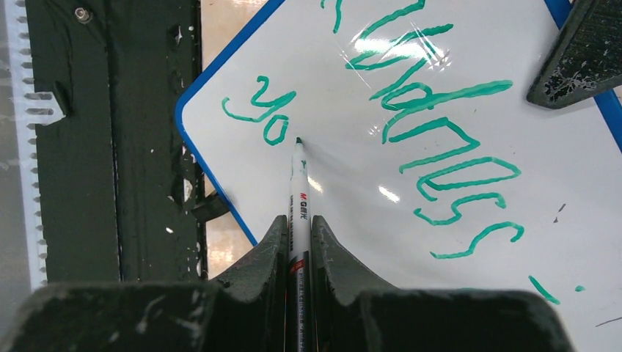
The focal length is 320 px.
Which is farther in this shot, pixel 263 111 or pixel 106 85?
pixel 106 85

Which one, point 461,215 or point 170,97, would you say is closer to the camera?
point 461,215

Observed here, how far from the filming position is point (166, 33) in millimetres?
238

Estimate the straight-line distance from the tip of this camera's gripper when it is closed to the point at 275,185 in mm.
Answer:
60

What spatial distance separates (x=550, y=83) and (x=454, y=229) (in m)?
0.077

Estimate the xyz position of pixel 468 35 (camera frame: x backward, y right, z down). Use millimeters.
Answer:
(-128, 64, -58)

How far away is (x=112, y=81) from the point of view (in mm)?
235

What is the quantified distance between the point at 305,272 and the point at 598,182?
12.3 centimetres

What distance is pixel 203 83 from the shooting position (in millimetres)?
200

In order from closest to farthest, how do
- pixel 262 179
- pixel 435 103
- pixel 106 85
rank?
pixel 435 103 < pixel 262 179 < pixel 106 85

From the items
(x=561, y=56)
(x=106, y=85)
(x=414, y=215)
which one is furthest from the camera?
(x=106, y=85)

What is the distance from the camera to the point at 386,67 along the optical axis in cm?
14.7

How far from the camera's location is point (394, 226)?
0.176 metres

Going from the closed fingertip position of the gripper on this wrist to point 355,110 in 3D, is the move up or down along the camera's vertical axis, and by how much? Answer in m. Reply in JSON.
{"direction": "up", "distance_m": 0.055}

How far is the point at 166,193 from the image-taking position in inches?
9.87

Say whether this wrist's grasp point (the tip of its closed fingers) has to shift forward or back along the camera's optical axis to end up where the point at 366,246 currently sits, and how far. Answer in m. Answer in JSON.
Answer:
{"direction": "forward", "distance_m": 0.041}

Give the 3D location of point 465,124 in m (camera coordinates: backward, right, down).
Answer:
(-0.140, 0.068, -0.024)

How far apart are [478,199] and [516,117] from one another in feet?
0.134

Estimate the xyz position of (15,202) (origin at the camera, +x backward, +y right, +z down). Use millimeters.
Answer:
(-236, -222, 18)

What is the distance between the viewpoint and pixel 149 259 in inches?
10.03

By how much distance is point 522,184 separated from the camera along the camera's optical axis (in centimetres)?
13.8

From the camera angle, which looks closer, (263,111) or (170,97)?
(263,111)

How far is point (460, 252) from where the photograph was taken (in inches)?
6.46

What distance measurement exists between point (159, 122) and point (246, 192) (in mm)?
94

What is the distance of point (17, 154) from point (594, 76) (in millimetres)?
339

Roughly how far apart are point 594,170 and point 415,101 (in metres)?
0.075

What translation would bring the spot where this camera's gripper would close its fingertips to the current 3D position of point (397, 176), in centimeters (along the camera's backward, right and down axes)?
(-1.5, 4.9, -2.1)
